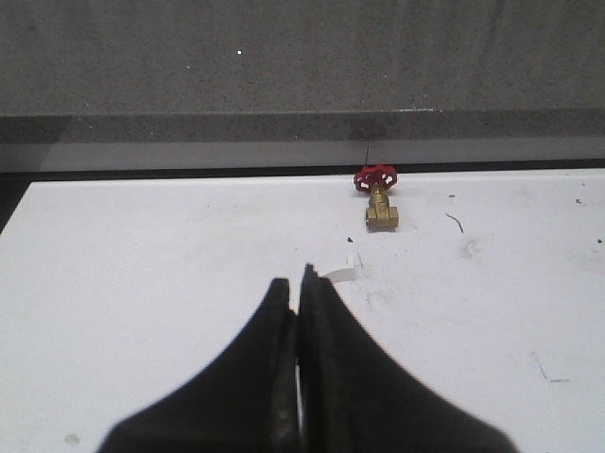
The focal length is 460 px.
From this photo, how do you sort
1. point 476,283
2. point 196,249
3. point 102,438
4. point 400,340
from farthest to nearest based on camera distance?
point 196,249 > point 476,283 > point 400,340 > point 102,438

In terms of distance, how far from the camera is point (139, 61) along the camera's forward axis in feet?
1.968

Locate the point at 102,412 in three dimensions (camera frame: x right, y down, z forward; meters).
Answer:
(-0.161, 0.166, 0.374)

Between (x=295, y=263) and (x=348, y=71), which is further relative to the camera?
(x=348, y=71)

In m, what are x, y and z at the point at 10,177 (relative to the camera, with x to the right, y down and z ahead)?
(-0.368, -0.035, 0.588)

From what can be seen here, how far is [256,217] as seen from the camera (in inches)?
21.12

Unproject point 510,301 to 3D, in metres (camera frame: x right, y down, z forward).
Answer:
(0.201, 0.093, 0.452)

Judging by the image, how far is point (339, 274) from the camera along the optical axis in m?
0.472

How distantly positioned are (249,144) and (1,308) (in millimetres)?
304

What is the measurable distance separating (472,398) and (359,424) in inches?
14.65

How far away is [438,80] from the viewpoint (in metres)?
0.578

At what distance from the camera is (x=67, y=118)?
0.524m

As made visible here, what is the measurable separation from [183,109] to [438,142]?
30.4 centimetres

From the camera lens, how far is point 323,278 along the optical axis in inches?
4.91

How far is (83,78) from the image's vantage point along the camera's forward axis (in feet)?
1.910

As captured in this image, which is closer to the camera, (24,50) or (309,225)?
(309,225)

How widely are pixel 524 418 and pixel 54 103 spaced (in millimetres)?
570

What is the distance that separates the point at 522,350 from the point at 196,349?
29.0cm

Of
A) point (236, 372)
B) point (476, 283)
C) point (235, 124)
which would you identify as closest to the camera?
point (236, 372)

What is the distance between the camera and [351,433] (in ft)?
0.197

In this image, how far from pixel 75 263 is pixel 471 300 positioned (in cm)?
40.4

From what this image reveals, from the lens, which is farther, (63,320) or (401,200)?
(401,200)

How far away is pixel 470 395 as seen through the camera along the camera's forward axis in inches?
15.15
